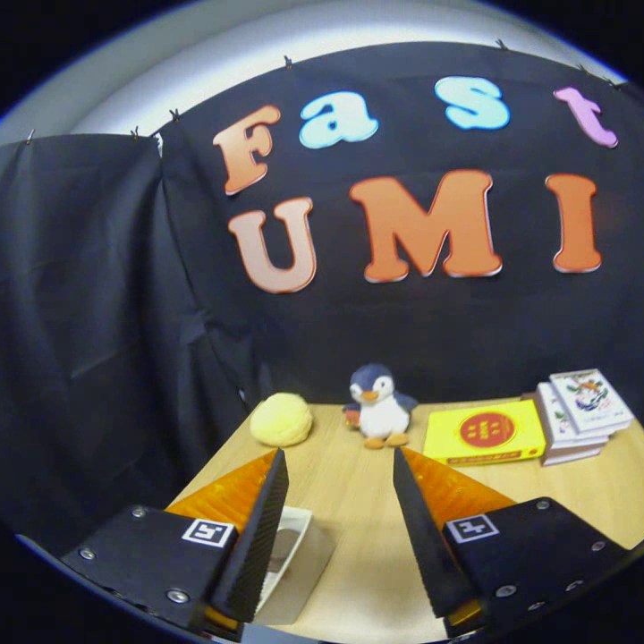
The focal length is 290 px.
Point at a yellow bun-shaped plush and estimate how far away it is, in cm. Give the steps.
Pixel: (281, 417)
Edges: (249, 419), (312, 419)
Size in pixels = 312 - 249 = 63 px
Physical size ~ 15.8 cm
Distance = focal length * physical size / size in pixels = 290 * 15.8 / 63 = 72.7 cm
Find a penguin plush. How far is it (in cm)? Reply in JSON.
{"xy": [381, 408], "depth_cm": 64.5}
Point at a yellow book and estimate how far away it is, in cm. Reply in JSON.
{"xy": [484, 435], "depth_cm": 54.0}
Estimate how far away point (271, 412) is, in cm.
68.2
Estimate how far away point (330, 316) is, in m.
0.87
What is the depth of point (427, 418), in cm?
70.8
